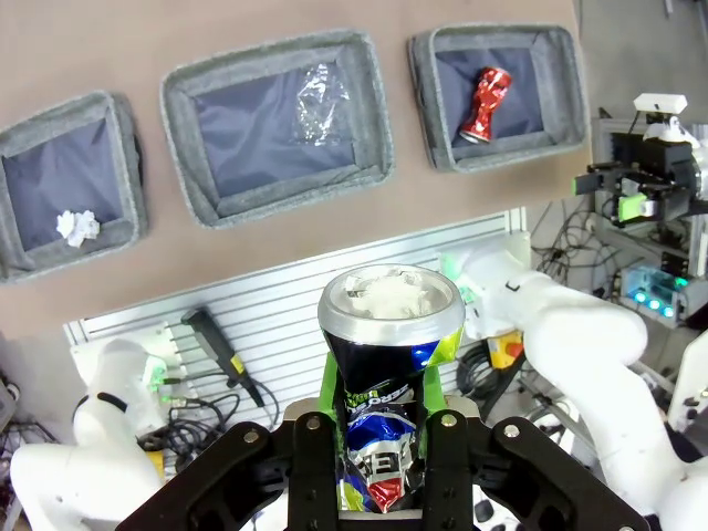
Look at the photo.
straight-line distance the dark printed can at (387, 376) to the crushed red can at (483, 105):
0.563 m
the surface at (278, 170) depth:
0.571 m
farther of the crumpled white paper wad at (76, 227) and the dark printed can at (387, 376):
the crumpled white paper wad
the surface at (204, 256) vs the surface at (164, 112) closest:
the surface at (164, 112)
